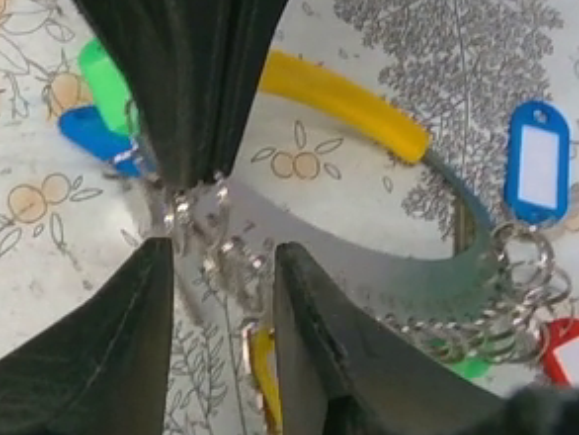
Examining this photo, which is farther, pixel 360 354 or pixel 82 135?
pixel 82 135

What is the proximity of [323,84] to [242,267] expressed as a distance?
0.083 m

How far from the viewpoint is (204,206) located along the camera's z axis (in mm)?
182

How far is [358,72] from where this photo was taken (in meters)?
0.274

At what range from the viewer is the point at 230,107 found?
164 mm

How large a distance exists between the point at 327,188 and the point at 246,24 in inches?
4.43

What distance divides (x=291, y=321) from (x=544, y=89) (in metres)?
0.213

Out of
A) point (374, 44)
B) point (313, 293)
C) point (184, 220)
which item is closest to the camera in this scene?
point (313, 293)

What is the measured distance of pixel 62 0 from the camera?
10.09 inches

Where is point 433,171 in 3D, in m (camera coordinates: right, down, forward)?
(0.049, -0.016, 0.269)

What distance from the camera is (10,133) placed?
23.9cm

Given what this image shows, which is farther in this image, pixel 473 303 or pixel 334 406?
pixel 473 303

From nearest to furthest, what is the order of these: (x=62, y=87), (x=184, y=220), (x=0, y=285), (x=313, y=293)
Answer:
(x=313, y=293), (x=184, y=220), (x=0, y=285), (x=62, y=87)

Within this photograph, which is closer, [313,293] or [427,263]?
[313,293]

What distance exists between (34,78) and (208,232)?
0.327ft

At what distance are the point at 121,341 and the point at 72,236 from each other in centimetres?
14.8

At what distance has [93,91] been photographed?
23.6 centimetres

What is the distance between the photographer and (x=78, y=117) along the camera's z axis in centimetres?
24.0

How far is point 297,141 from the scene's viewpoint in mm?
261

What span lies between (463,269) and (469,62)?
0.085 metres

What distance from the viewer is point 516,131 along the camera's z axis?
280mm

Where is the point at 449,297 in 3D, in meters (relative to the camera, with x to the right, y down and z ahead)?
(0.046, 0.023, 0.229)

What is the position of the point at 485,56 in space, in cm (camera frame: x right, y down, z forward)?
(7.2, -6.0, 28.8)
